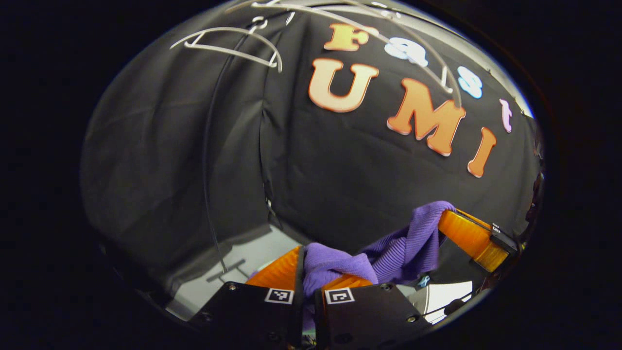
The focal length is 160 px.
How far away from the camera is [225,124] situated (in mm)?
508

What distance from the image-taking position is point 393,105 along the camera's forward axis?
48.4 centimetres

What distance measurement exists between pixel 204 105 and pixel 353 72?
0.605m

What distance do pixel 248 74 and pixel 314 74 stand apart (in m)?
0.303

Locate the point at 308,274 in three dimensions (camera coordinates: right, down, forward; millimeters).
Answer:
(-1, 73, 85)

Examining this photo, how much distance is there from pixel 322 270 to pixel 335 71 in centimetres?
75.4

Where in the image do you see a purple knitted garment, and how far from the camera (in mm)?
[398, 248], 113 mm

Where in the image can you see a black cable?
(205, 160)

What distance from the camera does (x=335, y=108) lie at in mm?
602

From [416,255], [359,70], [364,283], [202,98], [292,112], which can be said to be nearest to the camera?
[364,283]

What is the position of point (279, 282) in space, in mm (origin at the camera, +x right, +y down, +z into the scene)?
(-19, 74, 74)

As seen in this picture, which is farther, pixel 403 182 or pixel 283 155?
pixel 283 155

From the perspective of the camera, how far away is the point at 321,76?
56.4 cm

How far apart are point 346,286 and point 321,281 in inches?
0.67

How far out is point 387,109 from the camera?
502 millimetres

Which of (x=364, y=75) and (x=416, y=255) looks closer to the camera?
(x=416, y=255)

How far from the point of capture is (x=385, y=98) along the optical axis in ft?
1.607

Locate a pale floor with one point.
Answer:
(252, 262)

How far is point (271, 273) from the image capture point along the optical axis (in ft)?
0.274

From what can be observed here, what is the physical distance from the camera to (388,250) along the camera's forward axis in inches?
4.71
